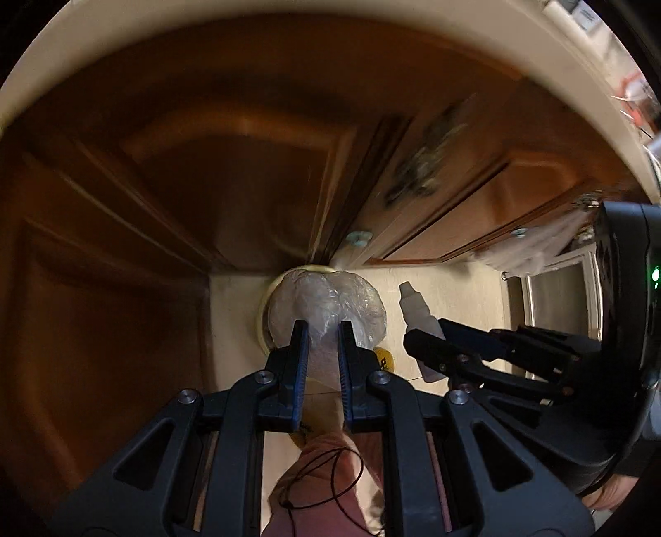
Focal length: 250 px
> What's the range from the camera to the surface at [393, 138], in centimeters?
Close to 18.1cm.
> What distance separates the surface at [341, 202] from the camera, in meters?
I'd say 0.302m.
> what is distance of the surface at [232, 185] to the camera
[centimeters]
24.4cm from the camera.
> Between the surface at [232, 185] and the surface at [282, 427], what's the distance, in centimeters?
About 23.7cm.
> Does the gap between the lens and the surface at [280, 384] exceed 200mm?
No.
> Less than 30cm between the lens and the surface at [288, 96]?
Yes.
